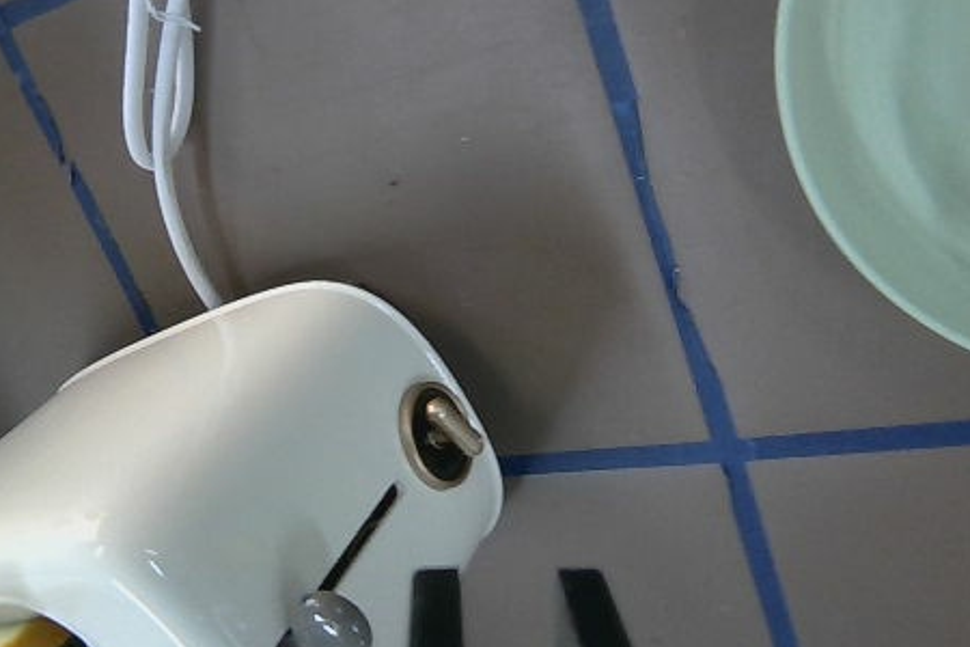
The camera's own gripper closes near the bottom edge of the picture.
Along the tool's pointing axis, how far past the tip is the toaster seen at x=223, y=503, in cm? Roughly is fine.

13

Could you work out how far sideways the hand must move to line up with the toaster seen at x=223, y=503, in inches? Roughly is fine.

3 left

